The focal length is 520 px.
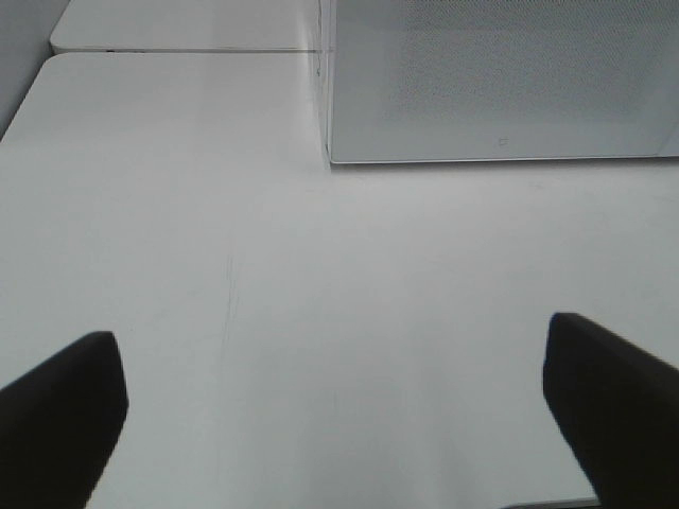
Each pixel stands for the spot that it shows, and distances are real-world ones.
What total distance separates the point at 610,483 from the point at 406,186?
17.87 inches

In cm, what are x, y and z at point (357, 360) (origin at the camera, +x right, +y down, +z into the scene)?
(1.5, 10.0, 40.6)

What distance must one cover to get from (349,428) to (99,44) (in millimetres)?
623

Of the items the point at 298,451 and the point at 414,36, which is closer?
the point at 298,451

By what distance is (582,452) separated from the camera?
108 mm

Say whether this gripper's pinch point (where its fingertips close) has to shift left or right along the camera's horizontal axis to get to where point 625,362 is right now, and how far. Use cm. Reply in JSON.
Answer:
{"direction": "right", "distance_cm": 5.1}

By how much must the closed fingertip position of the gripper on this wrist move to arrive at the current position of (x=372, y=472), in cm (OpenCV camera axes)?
(2.4, 12.9, 23.0)

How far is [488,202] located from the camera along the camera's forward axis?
530 millimetres

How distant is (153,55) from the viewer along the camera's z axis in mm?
703

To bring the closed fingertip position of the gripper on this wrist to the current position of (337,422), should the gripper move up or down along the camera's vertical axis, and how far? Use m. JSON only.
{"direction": "down", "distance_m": 0.104}

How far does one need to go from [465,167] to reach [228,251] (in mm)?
268

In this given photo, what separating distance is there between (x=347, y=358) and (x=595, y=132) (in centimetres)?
35.2

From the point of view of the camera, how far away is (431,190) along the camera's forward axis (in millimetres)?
540

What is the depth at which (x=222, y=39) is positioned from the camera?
2.421 feet

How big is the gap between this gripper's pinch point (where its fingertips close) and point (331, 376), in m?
0.287

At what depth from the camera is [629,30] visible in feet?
1.508

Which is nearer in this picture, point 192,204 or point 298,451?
point 298,451

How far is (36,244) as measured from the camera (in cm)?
47.7

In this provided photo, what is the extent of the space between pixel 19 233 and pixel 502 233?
449 millimetres

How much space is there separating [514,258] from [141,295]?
0.330m

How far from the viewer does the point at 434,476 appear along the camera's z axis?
349 millimetres

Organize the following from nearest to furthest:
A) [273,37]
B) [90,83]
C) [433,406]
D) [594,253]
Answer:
[433,406], [594,253], [90,83], [273,37]

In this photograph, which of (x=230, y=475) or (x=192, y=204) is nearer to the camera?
(x=230, y=475)

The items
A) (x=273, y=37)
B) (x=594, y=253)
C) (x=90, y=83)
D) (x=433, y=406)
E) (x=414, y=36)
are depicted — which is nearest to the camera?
(x=433, y=406)

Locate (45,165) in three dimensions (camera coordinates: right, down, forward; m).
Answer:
(-0.304, -0.068, 0.549)

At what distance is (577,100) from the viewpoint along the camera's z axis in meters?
0.510

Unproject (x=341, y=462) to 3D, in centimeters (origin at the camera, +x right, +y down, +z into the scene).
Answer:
(0.2, 15.6, 35.4)
